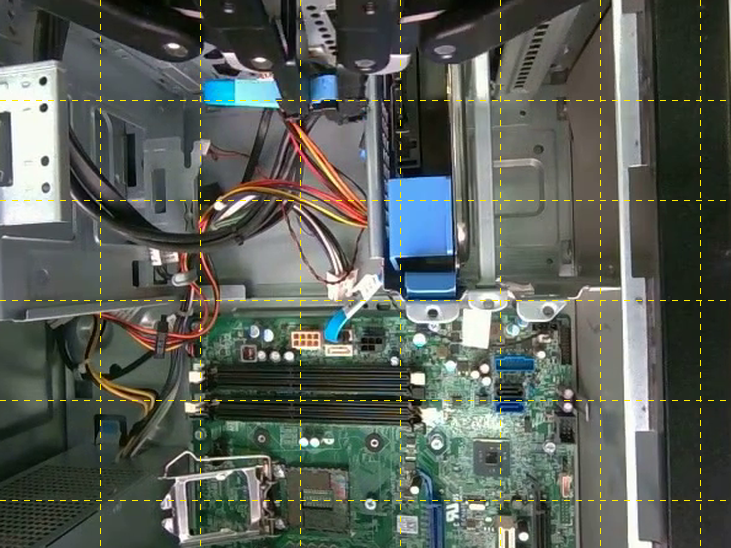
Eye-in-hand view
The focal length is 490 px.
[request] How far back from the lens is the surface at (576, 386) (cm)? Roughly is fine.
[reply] 29cm
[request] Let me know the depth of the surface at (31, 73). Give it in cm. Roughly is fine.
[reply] 18cm
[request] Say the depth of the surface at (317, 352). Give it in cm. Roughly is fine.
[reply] 31cm
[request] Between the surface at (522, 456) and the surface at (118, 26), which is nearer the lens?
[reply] The surface at (118, 26)
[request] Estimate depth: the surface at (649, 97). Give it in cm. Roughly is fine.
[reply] 14cm
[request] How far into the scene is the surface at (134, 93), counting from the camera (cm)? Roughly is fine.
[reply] 28cm
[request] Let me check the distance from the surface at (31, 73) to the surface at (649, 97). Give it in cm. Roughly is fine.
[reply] 21cm
